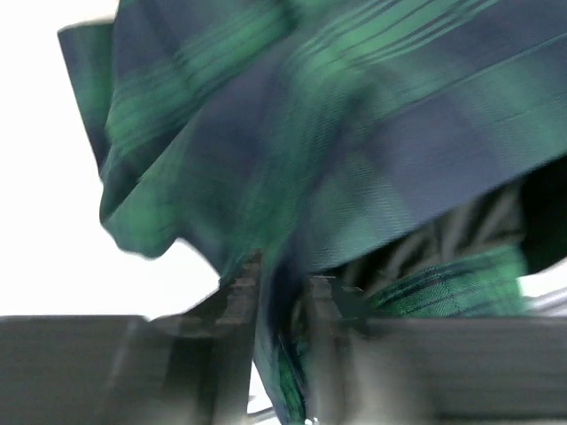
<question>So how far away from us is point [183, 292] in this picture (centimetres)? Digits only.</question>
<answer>29</answer>
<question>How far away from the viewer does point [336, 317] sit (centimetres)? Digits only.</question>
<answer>8</answer>
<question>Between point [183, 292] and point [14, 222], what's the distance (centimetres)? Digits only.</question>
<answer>14</answer>
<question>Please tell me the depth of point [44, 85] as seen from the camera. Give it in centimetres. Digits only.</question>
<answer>26</answer>
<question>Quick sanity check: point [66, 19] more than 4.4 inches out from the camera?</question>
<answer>yes</answer>
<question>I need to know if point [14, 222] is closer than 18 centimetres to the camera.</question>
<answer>no</answer>
